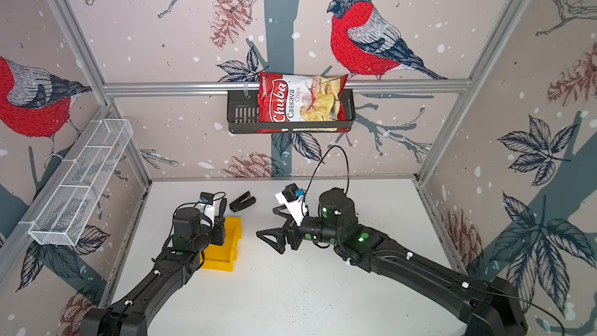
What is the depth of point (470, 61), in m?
0.904
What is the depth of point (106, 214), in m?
1.000
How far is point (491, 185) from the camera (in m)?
0.878
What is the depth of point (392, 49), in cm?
88.7
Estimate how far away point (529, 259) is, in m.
0.756
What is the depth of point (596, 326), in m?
0.606
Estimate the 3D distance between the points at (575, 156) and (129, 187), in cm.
133.8
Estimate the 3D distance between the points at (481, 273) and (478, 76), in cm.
62.6
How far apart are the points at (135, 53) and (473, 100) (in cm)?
110.2
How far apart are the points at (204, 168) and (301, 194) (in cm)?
70.6
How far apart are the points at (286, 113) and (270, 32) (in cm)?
23.5
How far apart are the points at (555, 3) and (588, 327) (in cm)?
73.9
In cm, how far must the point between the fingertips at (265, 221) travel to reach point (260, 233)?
5.7
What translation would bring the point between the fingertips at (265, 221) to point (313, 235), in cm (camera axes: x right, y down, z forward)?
10.9, 2.7, -8.3
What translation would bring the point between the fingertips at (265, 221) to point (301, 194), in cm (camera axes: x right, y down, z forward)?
7.9, -6.7, -10.6
